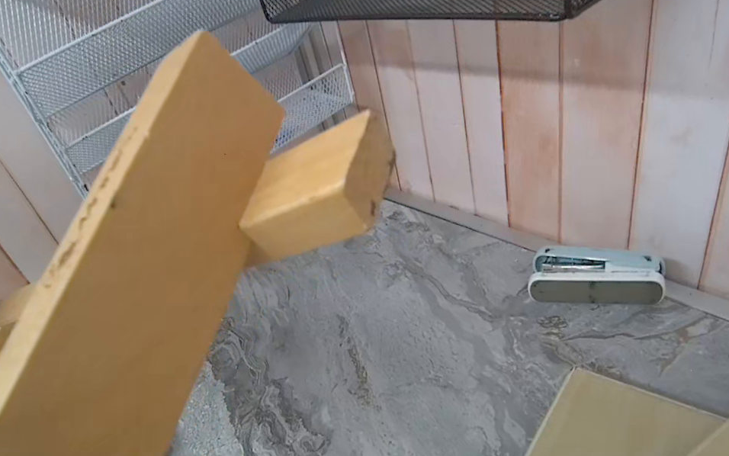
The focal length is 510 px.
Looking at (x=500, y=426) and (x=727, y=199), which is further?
(x=727, y=199)

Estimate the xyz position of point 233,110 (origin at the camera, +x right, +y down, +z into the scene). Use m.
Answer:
(-0.033, -0.027, 0.130)

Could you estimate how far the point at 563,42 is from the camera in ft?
1.580

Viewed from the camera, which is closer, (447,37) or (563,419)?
(563,419)

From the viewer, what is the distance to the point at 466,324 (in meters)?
0.495

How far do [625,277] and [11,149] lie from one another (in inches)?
24.22

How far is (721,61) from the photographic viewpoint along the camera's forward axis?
1.303ft

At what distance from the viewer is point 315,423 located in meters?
0.445

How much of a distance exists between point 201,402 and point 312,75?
1.329 feet

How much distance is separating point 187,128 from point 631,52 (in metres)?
0.423

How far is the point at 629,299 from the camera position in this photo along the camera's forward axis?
46.1 cm

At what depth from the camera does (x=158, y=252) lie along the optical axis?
0.365ft

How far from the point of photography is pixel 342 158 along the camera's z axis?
0.397 feet

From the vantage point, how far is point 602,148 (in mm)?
497

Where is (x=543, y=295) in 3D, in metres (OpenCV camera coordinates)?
(0.166, 0.061, 0.488)

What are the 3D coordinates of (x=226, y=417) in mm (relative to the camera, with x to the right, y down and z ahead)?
(-137, 174, 478)

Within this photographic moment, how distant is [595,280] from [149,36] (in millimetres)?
484

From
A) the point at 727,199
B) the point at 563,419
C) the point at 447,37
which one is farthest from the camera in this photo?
the point at 447,37

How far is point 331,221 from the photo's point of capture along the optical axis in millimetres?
120

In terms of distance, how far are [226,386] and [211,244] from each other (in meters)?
0.434

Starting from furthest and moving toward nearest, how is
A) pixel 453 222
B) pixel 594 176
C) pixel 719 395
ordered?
pixel 453 222 → pixel 594 176 → pixel 719 395

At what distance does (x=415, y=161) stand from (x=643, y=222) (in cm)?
30.5

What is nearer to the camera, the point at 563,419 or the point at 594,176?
the point at 563,419
